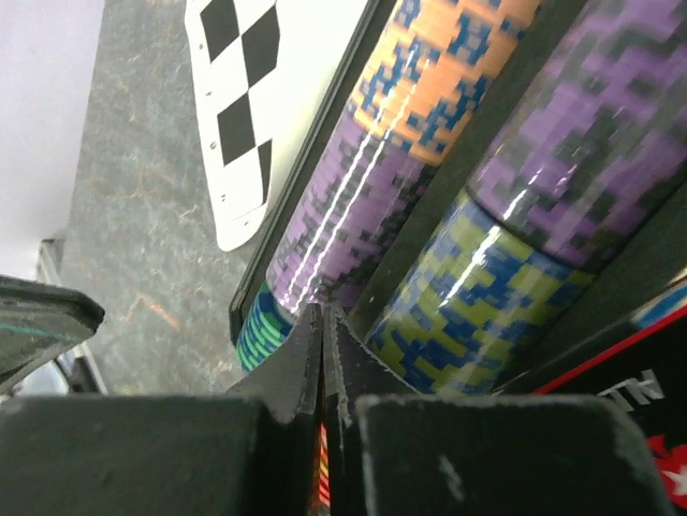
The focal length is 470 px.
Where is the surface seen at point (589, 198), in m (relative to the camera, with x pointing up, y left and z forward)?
(0.012, -0.050, 0.096)

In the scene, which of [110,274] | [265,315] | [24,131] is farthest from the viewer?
[24,131]

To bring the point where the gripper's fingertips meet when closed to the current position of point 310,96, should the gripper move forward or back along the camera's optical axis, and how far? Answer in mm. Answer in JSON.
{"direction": "forward", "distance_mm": 44}

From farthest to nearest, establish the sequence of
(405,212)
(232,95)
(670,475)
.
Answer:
(232,95) > (405,212) > (670,475)

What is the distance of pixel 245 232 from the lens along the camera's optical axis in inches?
11.34

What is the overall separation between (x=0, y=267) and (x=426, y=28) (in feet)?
2.287

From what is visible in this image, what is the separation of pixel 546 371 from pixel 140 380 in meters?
0.400

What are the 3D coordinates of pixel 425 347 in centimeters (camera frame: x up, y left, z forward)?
(-2.3, -2.1, 12.1)

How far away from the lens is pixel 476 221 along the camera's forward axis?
0.360 ft

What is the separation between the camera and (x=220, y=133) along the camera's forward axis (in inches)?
12.07

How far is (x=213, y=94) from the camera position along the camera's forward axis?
31.2cm

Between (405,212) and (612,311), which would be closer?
(612,311)

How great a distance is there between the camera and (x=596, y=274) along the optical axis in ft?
0.348

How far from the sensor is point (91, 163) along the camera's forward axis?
487 millimetres

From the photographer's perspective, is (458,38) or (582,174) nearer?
(582,174)

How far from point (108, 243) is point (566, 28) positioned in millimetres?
457

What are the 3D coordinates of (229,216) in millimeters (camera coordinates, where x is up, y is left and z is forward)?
(27, 75, 303)

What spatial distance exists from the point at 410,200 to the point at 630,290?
0.061 meters

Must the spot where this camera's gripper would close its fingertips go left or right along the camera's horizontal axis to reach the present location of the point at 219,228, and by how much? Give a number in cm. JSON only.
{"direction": "left", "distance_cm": 7.7}

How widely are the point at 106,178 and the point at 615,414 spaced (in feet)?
1.660

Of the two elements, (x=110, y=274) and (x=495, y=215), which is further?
(x=110, y=274)

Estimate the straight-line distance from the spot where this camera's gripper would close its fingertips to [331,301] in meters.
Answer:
0.008

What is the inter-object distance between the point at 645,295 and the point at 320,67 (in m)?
0.141

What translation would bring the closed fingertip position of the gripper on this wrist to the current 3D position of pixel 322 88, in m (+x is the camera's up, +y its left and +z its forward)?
(0.087, 0.002, 0.042)

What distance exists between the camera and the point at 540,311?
0.109 metres

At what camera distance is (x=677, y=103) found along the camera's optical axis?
86 millimetres

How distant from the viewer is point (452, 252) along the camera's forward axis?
0.115 metres
